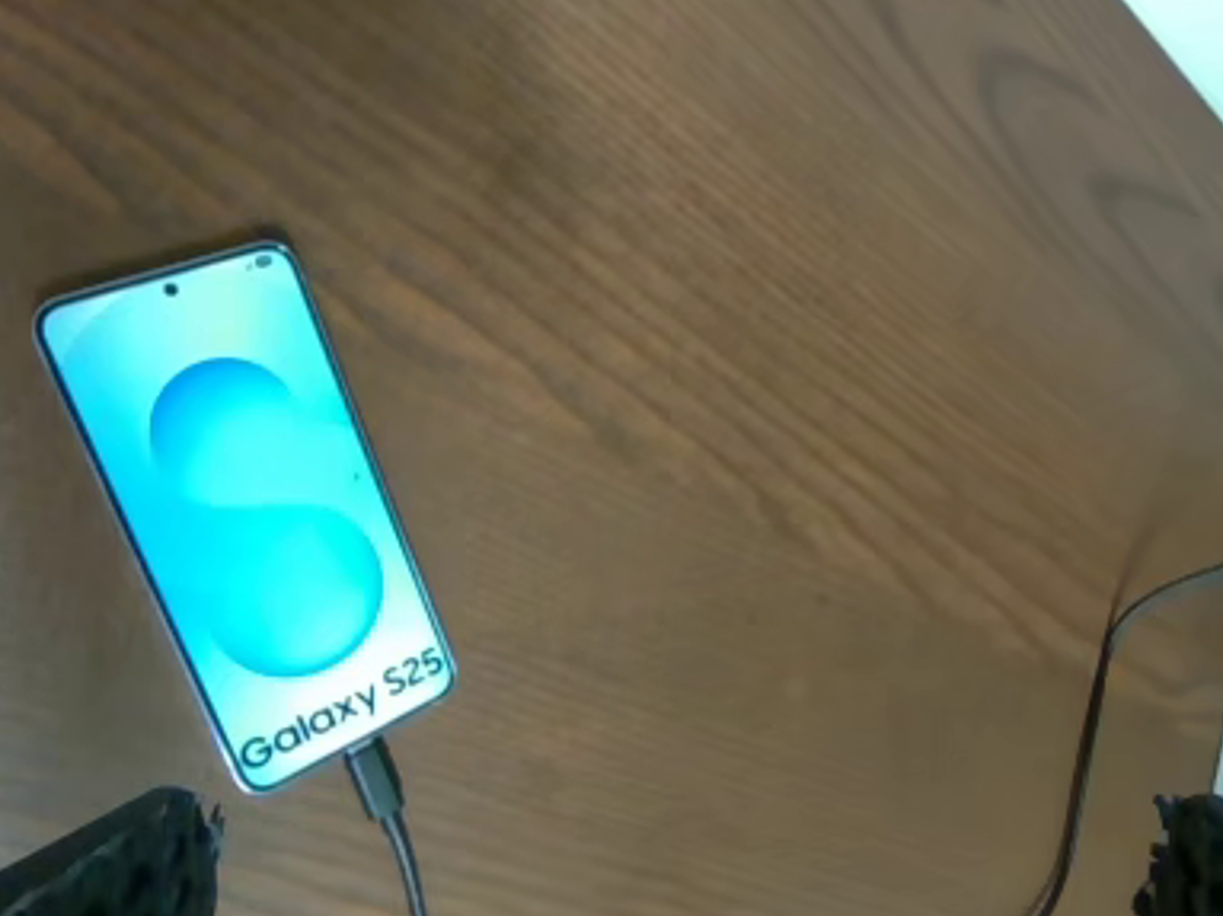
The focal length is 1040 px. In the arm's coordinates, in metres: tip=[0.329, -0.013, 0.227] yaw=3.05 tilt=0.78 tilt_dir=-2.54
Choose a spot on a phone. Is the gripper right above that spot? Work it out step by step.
Phone: pixel (193, 362)
Going straight down, the gripper lands at: (150, 612)
Gap right in the picture ≈ 0.008 m
Gap up in the picture ≈ 0.069 m
Picture right, in the arm's axes = (cos(yaw), sin(yaw)) = (cos(3.05), sin(3.05)) = (-0.996, 0.091)
Picture up, in the arm's axes = (-sin(yaw), cos(yaw)) = (-0.091, -0.996)
Move = gap right × picture right + gap up × picture up = 0.008 × (-0.996, 0.091) + 0.069 × (-0.091, -0.996) = (-0.014, -0.068) m
New position = tip + move = (0.329, -0.013) + (-0.014, -0.068) = (0.315, -0.081) m
Length of the move = √((-0.014)² + (-0.068)²) = 0.069 m
Lined up (within 0.02 m)? 0.069 ≥ 0.02, so no
